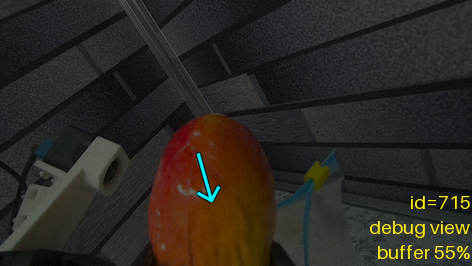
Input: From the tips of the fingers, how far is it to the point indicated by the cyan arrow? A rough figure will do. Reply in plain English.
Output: My estimate: 3 centimeters.
